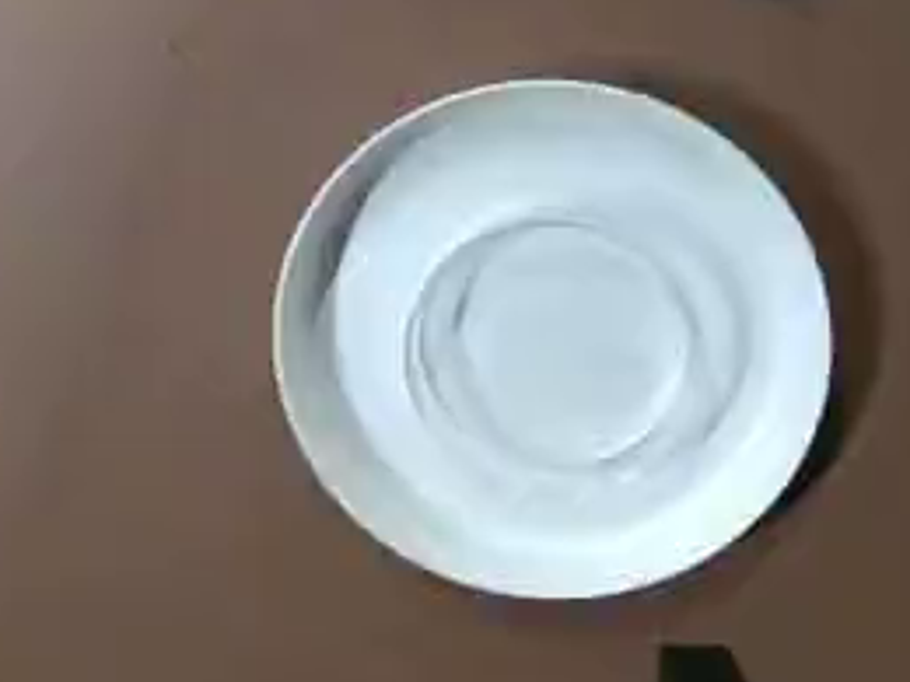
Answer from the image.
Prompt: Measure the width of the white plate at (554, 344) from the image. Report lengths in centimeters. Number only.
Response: 18.3

